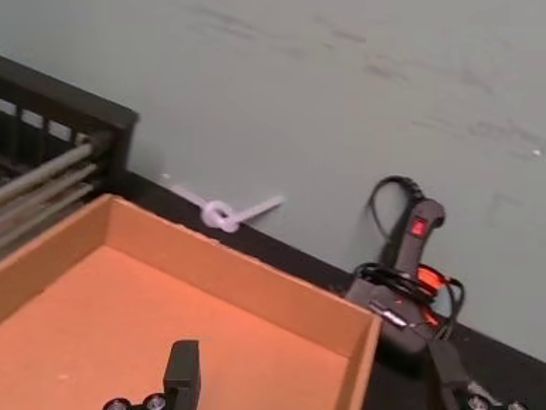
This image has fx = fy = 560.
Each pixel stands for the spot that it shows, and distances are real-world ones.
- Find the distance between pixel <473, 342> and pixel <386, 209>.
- Approximately 120 millimetres.
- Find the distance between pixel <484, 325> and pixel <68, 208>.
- Approximately 316 millimetres.
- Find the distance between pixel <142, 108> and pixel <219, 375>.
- Approximately 250 millimetres.
